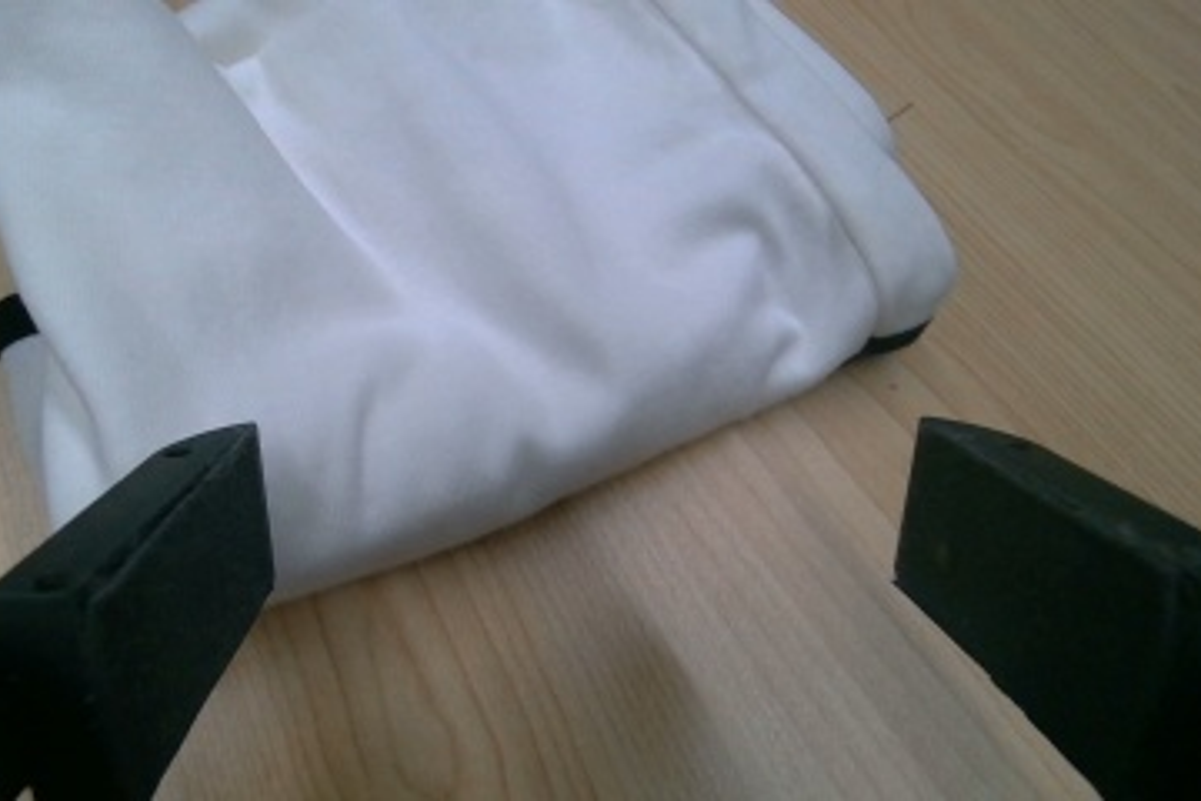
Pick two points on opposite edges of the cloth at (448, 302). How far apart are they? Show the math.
Physical size ≈ 16.3 cm
Edges: (25, 302), (939, 302)
Size in pixels = 939 - 25 = 914 px
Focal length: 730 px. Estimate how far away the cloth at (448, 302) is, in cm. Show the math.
Distance = focal length * physical size / size in pixels = 730 * 16.3 / 914 = 13.0 cm
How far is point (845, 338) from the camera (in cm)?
14.7
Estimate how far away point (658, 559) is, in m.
0.14
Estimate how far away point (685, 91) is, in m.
0.16
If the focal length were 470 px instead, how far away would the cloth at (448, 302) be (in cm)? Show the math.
Distance = focal length * physical size / size in pixels = 470 * 16.3 / 914 = 8.4 cm
